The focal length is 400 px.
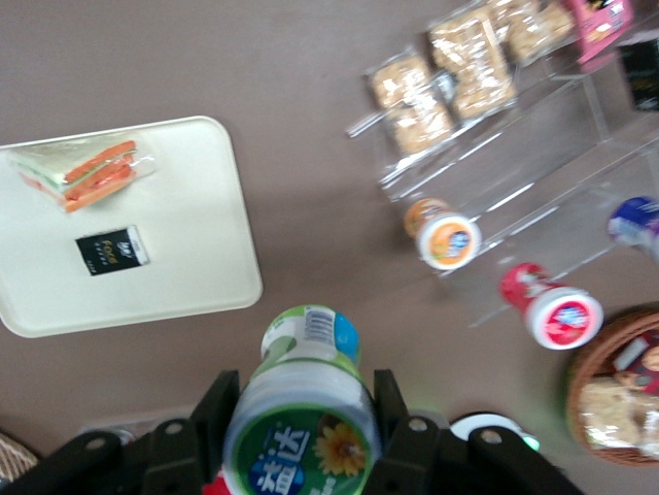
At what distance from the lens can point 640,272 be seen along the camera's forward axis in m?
0.583

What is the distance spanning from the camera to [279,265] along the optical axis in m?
0.565

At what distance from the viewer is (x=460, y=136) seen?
0.503m

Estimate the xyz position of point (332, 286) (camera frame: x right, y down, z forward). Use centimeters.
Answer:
(-0.3, 5.5, 57.7)

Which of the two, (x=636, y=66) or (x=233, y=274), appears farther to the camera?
(x=233, y=274)

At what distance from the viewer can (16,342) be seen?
595mm

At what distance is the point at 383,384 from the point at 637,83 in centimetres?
44.0

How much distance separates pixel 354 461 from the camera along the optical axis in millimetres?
131

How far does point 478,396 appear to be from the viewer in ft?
2.132

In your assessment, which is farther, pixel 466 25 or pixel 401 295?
pixel 401 295

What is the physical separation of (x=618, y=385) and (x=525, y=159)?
0.388 metres

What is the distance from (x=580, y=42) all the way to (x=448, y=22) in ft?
0.478

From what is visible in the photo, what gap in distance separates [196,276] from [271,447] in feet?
1.538

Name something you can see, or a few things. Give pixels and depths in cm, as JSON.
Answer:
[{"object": "gum", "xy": [305, 411], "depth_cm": 12.8}]

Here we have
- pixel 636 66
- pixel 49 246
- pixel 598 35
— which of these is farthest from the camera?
pixel 49 246

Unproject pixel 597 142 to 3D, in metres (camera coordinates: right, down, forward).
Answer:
(0.347, -0.139, 0.517)

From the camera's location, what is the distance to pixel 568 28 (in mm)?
420

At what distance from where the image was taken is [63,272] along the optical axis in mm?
556
